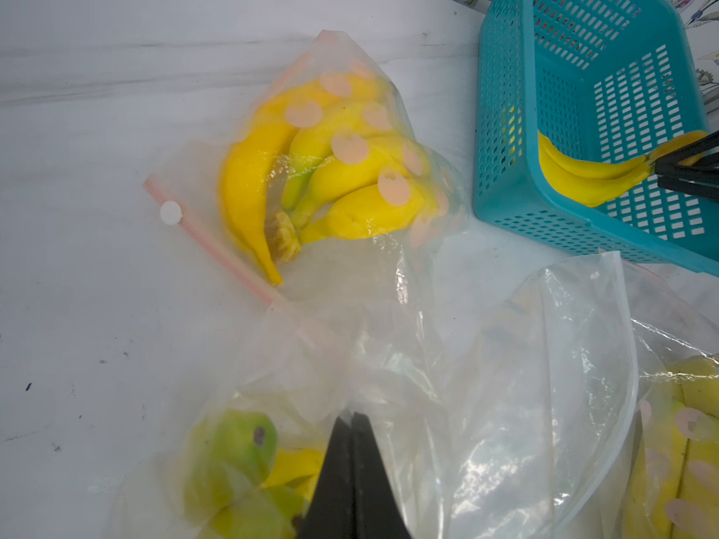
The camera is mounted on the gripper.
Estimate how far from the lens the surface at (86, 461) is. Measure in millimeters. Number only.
181
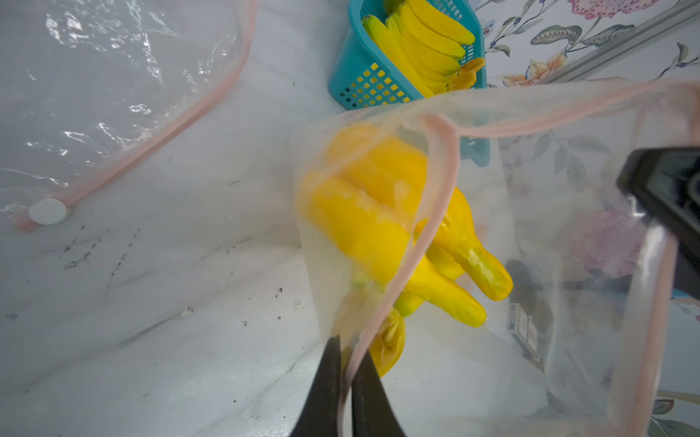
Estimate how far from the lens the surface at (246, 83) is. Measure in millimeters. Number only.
261
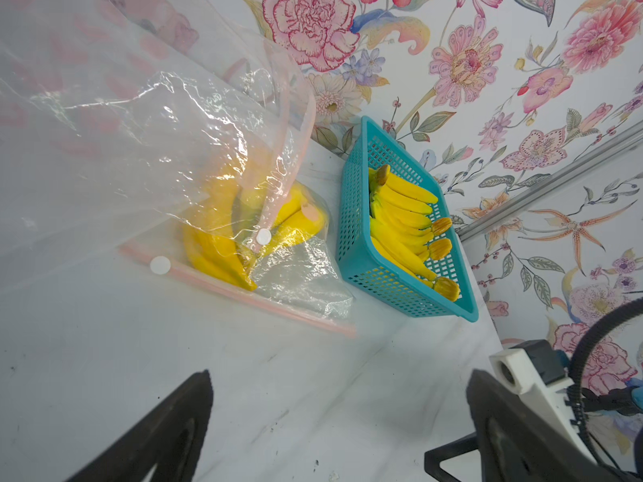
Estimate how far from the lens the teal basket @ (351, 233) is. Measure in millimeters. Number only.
406
